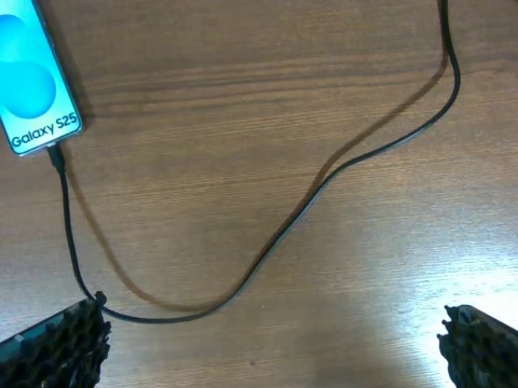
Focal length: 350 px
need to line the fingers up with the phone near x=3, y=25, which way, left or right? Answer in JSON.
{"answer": "left"}
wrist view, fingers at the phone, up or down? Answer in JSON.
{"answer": "up"}
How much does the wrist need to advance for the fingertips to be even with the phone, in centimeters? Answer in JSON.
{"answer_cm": 27.1}
